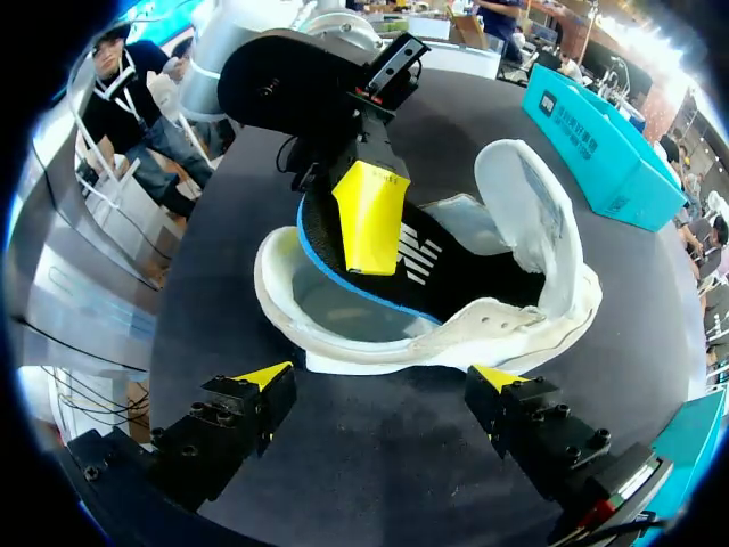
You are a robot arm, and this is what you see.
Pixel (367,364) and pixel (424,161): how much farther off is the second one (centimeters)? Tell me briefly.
Pixel (424,161) is farther by 17.4cm.
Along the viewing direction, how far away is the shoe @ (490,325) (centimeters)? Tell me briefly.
Somewhere near 10.6cm.
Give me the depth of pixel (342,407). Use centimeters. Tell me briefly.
I'd estimate 18.0cm.
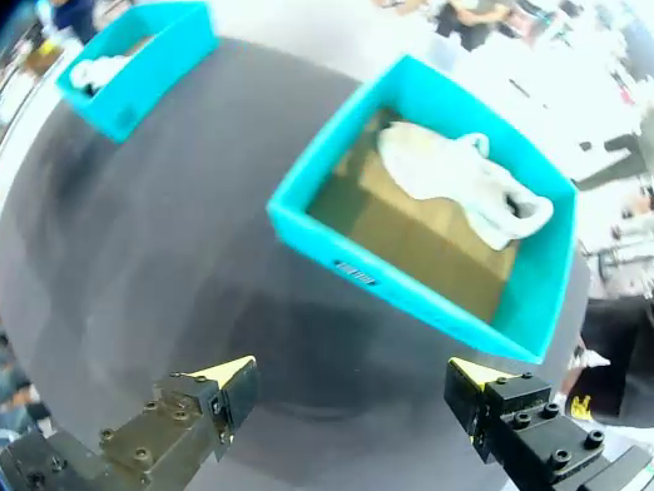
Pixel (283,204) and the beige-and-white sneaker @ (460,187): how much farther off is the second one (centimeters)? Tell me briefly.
The beige-and-white sneaker @ (460,187) is farther by 6.7cm.
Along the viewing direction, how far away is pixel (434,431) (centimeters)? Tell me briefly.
Somewhere near 32.8cm.
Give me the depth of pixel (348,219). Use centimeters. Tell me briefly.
I'd estimate 37.7cm.
